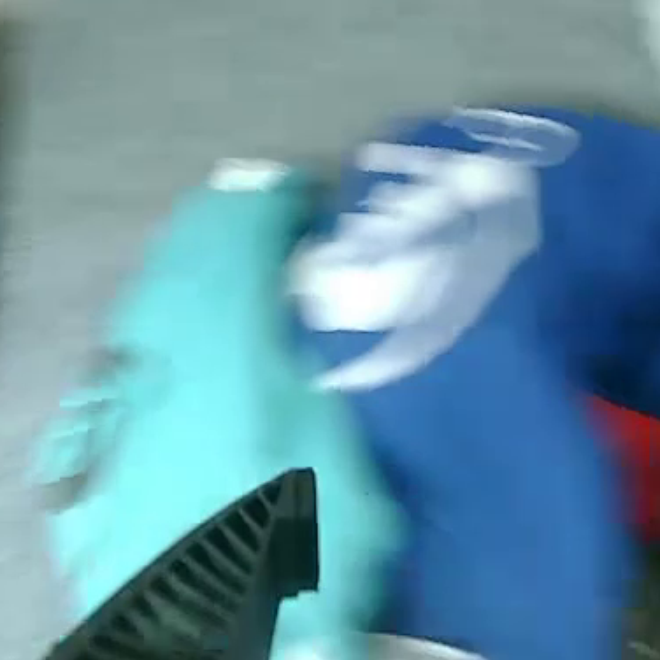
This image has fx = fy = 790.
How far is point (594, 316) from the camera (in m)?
0.234
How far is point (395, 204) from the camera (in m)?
0.250
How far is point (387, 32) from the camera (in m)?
0.339
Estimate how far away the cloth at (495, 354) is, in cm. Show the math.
Actual size ≈ 16.9 cm
Endpoints: (387, 633), (588, 116)
Size in pixels = √((588 - 387)² + (633 - 116)²) = 555 px
Distance from the camera = focal length × actual size / size in pixels = 790 × 16.9 / 555 = 24.1 cm
